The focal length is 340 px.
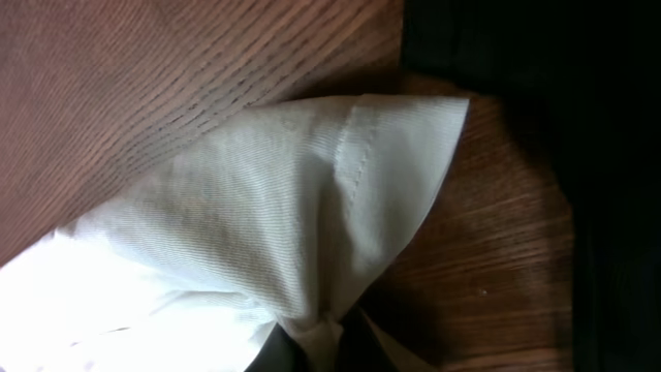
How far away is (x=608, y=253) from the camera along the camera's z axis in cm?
9.3

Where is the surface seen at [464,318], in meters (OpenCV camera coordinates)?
(0.050, 0.049, 0.121)

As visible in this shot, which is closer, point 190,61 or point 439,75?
point 439,75

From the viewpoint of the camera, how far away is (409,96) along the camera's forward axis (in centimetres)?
10.0

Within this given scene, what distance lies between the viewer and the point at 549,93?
84 mm

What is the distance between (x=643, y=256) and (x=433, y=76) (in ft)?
0.246

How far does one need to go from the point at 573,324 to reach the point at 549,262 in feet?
0.077

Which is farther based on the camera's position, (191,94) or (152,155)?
(152,155)

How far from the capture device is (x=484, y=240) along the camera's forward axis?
107 millimetres

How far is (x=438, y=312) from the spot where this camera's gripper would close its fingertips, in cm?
5.2

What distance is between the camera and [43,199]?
8.12 inches

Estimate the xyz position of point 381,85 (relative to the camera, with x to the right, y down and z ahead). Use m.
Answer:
(0.017, -0.031, 0.103)

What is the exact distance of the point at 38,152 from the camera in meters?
0.189

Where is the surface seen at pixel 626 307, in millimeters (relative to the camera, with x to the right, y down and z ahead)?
(87, 36, 96)

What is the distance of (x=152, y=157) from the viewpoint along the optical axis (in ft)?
0.506

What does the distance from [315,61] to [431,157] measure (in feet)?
0.157

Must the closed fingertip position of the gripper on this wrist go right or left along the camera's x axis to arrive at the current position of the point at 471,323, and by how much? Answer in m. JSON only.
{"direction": "right", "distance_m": 0.052}

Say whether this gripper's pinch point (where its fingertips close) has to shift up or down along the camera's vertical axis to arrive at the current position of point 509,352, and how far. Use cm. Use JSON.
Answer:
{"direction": "down", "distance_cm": 2.5}

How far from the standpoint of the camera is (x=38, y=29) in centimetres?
15.3

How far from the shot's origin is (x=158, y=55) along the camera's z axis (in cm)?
13.2

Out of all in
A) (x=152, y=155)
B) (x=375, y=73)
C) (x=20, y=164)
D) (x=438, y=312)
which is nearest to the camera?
(x=375, y=73)

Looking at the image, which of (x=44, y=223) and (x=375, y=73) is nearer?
(x=375, y=73)

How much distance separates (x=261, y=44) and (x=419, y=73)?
54mm

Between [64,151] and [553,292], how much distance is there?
232 mm

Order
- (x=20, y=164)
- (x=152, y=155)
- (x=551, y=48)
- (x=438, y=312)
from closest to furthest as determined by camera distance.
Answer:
(x=551, y=48)
(x=438, y=312)
(x=152, y=155)
(x=20, y=164)

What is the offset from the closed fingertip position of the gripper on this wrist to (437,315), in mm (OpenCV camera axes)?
(41, 14, 30)

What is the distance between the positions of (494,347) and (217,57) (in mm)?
146
